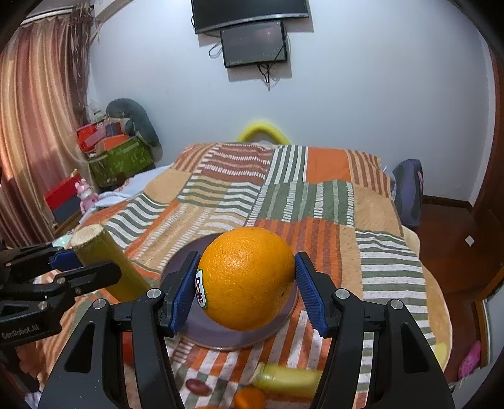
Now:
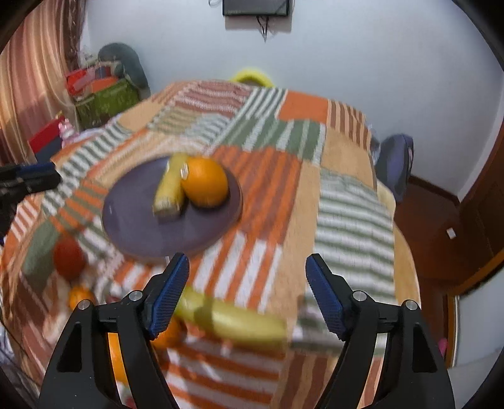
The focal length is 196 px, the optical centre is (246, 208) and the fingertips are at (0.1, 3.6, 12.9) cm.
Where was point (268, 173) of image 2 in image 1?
[313, 244]
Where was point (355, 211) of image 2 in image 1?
[391, 266]
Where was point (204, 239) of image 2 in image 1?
[274, 321]
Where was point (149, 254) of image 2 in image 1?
[222, 345]
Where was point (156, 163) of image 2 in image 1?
[203, 244]
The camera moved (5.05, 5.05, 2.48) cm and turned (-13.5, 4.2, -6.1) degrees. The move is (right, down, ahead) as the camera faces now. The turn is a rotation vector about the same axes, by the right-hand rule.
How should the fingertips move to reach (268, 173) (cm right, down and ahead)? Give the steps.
Same point in image 1: (313, 244)
Lens distortion: too large to triangulate
Depth ≈ 29.4 cm
Right of the camera ≈ 3.4 cm
Down from the camera ≈ -5.4 cm
Offset = (right, down, depth) − fingertips = (3.4, -5.4, 29.4) − (0.1, 3.6, 12.9) = (3.3, -9.0, 16.5) cm
Would the fingertips close on that exact spot? no
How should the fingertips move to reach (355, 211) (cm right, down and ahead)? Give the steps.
Same point in image 1: (391, 266)
Lens distortion: too large to triangulate
Depth ≈ 24.8 cm
Right of the camera ≈ 15.5 cm
Down from the camera ≈ 0.4 cm
Offset = (right, down, depth) − fingertips = (15.5, 0.4, 24.8) − (0.1, 3.6, 12.9) = (15.4, -3.2, 11.9) cm
Would the fingertips close on that exact spot? no
